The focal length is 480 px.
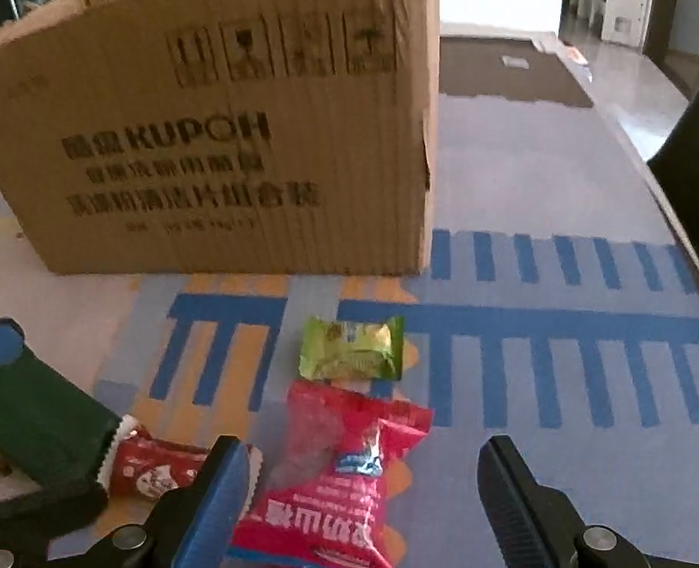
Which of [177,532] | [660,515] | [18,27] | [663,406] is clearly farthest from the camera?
[18,27]

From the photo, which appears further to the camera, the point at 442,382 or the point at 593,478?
the point at 442,382

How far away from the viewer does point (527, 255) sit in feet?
0.772

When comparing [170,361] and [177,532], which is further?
[170,361]

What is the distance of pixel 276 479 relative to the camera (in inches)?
5.45

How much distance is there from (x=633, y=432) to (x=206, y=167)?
207 mm

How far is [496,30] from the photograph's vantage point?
0.523 metres

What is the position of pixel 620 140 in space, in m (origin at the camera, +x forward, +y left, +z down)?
(0.316, -0.209, -0.116)

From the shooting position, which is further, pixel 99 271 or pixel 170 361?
pixel 99 271

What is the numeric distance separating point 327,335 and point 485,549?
0.346 ft

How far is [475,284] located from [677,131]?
60.3 centimetres

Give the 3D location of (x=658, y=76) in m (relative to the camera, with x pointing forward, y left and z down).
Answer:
(2.307, -1.900, -1.333)

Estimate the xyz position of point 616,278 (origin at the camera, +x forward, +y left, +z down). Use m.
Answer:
(0.219, -0.138, -0.004)

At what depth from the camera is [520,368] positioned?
0.622ft

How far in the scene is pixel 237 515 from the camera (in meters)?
0.099

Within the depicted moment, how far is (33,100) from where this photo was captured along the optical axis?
0.164m

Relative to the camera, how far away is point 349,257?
22.2 centimetres

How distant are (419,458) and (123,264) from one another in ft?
0.607

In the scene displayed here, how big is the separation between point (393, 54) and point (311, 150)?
5.1cm

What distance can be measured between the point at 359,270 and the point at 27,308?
0.203 metres

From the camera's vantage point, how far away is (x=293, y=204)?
0.658 ft

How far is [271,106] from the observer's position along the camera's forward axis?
165 millimetres

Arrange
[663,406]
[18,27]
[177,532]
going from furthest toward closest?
[18,27] > [663,406] > [177,532]
